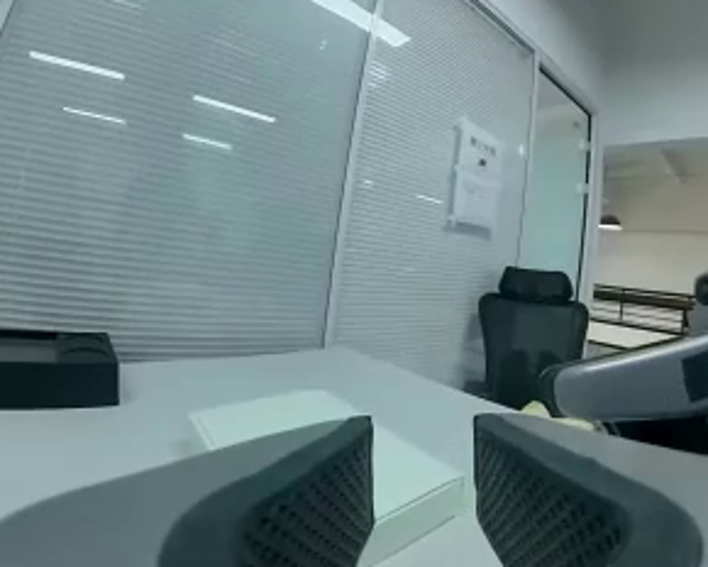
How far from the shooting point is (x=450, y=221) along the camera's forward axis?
4.800 ft

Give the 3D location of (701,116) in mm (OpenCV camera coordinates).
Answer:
(2209, -1041, 1588)

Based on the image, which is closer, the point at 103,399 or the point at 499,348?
the point at 103,399

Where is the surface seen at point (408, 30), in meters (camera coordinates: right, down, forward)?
(0.186, -0.973, 1.219)

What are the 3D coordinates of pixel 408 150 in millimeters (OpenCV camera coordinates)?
(197, -495, 1304)

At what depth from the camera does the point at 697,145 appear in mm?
1708

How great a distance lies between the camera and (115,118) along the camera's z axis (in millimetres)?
814

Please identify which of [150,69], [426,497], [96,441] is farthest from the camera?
[150,69]

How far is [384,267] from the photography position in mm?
1316

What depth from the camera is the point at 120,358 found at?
90.6 cm

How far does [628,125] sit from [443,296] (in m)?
2.016

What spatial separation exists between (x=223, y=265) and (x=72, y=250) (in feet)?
1.270

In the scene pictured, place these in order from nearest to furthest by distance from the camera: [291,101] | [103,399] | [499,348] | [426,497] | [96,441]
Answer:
[426,497] → [96,441] → [103,399] → [291,101] → [499,348]

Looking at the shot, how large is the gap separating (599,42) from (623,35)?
215 millimetres

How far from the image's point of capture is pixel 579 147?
2.125m

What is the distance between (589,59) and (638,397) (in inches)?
114.90

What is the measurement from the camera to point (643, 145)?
196.7cm

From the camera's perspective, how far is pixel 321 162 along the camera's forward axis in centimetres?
112.9

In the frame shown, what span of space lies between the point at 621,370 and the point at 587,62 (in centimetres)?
285.9

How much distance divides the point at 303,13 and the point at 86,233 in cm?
89.7

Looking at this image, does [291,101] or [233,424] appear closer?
[233,424]

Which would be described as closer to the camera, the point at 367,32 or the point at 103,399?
the point at 103,399

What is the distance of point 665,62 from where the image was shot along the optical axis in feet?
5.711
